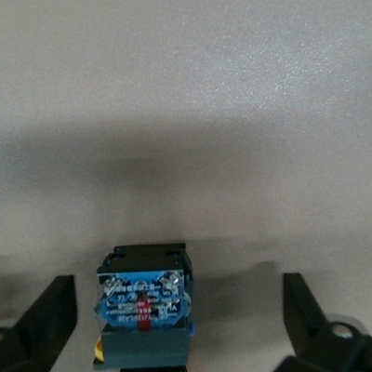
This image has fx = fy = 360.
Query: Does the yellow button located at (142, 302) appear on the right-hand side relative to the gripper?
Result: No.
